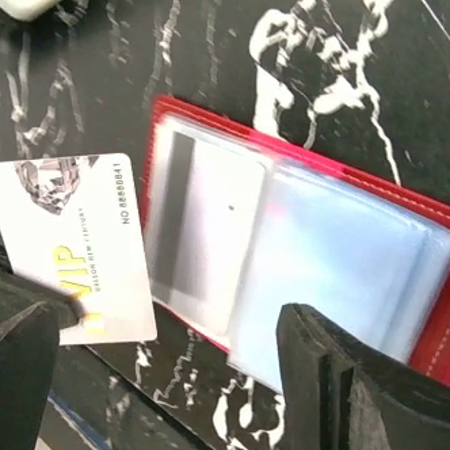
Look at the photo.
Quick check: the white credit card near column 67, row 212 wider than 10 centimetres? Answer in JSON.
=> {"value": false}
